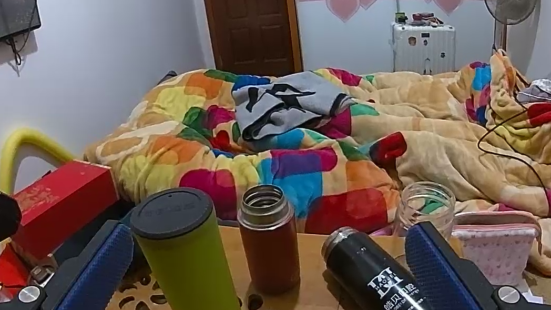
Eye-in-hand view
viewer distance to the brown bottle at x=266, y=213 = 0.311 m
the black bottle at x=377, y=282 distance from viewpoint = 0.283 m
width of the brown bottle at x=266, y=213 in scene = 0.058 m
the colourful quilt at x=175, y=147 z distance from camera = 0.754 m
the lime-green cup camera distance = 0.210 m
